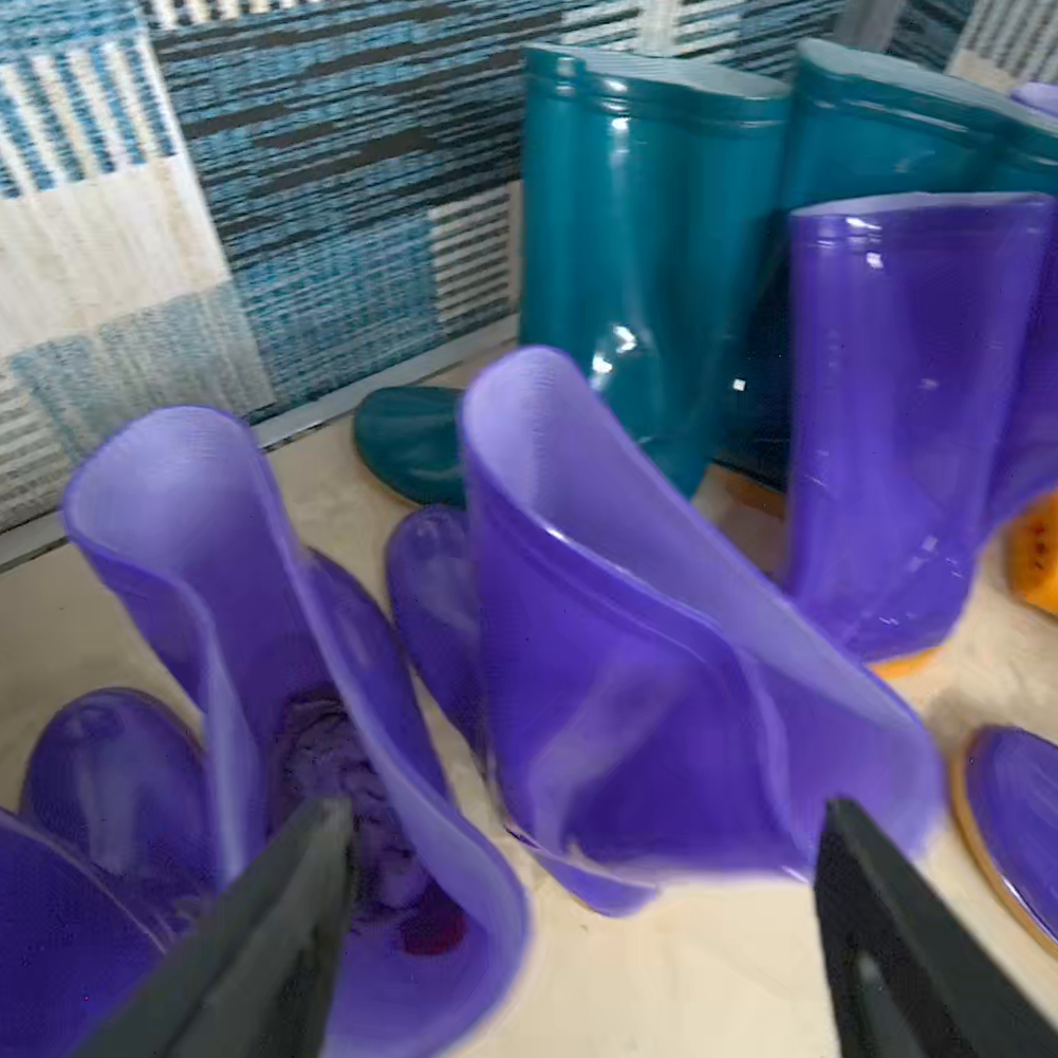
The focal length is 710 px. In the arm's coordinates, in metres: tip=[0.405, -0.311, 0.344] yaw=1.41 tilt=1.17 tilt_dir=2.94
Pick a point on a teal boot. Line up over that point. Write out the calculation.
Teal boot: at (653, 141)
Going straight down, the gripper lands at: (522, 1000)
Error right in the image: about 0.040 m
Error up in the image: about 0.315 m
Image right, in the arm's axes = (cos(yaw), sin(yaw)) = (cos(1.41), sin(1.41)) = (0.160, 0.987)
Image up, in the arm's axes = (-sin(yaw), cos(yaw)) = (-0.987, 0.160)
Move = error right * image right + error up * image up = 0.040 * (0.160, 0.987) + 0.315 * (-0.987, 0.160) = (-0.305, 0.090) m
Target = tip + move = (0.405, -0.311) + (-0.305, 0.090) = (0.100, -0.221) m
Length of the move = sqrt((-0.305)^2 + 0.090^2) = 0.318 m
Lined up before moving (within 0.02 m)? 0.318 >= 0.02, so no
